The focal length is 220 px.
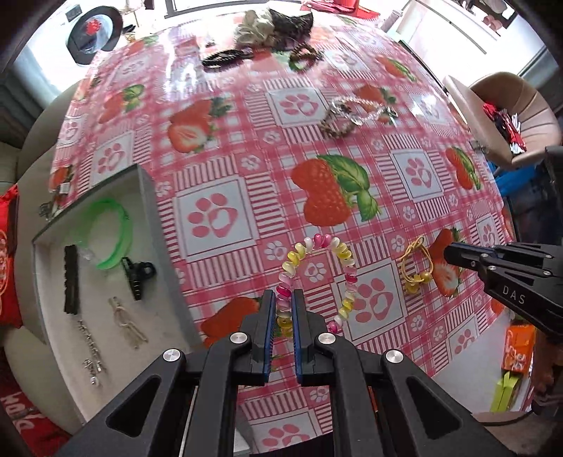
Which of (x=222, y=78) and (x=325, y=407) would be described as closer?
(x=325, y=407)

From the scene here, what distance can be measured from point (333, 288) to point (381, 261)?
60 mm

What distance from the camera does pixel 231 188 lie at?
0.674ft

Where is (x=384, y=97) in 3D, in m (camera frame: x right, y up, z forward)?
(0.159, 0.227, 0.262)

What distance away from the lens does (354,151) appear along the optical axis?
23.0cm

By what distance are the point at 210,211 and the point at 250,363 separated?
0.522 ft

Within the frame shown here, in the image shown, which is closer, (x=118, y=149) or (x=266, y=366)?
(x=266, y=366)

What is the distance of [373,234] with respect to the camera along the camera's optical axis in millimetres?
211

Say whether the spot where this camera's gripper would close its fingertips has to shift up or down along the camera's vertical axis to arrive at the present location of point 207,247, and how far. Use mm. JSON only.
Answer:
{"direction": "up", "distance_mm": 28}

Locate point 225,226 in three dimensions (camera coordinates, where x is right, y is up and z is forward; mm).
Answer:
(-55, 13, 198)

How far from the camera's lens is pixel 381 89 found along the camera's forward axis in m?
0.266

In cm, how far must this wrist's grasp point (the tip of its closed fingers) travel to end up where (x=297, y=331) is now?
4.3

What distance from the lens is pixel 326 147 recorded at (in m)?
0.227

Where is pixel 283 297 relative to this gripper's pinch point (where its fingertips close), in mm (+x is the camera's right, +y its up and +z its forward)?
(0, 1, -5)

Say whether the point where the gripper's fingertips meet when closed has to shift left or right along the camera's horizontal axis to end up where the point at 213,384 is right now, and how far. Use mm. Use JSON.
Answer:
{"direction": "left", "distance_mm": 22}

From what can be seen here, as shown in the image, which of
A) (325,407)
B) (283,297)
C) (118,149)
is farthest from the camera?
(118,149)

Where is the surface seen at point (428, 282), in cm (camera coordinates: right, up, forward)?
(16.8, -5.0, 20.8)

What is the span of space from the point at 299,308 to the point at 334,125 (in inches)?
8.89

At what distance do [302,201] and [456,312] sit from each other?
9.63 inches

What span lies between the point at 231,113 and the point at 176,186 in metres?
0.111

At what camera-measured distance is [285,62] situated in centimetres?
25.9

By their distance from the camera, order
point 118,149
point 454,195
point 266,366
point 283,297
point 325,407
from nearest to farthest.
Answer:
point 266,366, point 283,297, point 325,407, point 118,149, point 454,195

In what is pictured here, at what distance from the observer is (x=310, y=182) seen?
21.6 cm

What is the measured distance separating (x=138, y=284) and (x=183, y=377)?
147 mm

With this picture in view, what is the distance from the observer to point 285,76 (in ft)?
0.819

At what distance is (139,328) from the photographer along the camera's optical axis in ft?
0.538

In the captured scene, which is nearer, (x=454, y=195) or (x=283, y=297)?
(x=283, y=297)
